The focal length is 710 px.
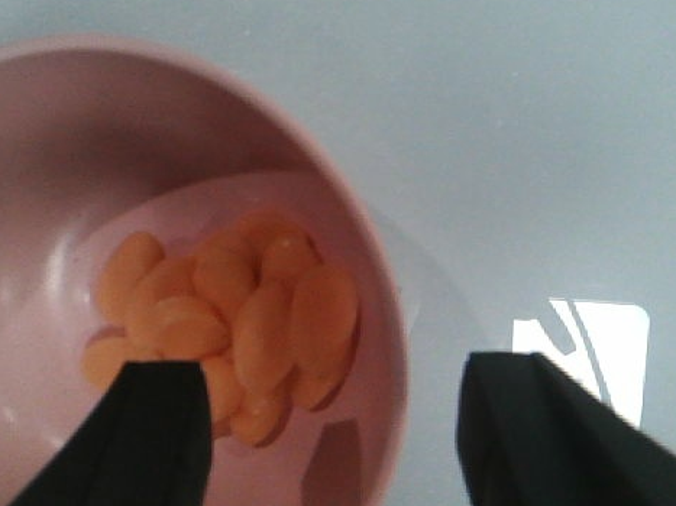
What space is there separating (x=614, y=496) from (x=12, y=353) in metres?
0.18

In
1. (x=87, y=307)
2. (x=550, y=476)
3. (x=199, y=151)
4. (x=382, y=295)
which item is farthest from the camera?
(x=87, y=307)

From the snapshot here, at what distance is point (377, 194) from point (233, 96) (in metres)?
0.06

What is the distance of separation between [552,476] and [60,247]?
6.11 inches

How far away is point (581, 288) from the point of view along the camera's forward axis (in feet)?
0.64

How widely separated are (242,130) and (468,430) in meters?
0.09

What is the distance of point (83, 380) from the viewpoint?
0.689ft

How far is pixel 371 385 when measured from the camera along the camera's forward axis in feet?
0.56

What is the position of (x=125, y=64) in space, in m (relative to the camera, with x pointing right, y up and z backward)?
(-0.045, 0.040, -0.150)

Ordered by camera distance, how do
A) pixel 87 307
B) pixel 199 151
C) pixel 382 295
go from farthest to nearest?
pixel 87 307 → pixel 199 151 → pixel 382 295

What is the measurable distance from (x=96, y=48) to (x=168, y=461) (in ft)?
0.29

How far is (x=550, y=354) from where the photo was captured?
0.20m

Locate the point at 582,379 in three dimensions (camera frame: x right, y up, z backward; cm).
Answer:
(6.6, -3.4, -19.9)

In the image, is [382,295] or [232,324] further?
[232,324]

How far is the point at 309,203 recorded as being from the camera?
0.607 ft

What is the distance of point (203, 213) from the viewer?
7.76 inches

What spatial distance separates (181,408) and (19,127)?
98 millimetres

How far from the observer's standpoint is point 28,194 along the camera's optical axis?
189 millimetres

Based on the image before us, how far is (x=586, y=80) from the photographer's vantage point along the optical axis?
0.19 meters

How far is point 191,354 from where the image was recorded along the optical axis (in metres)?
0.19

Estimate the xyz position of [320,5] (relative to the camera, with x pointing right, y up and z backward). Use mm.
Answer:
(-5, 68, -191)

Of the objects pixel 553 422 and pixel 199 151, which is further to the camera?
pixel 199 151

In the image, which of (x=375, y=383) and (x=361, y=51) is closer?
(x=375, y=383)
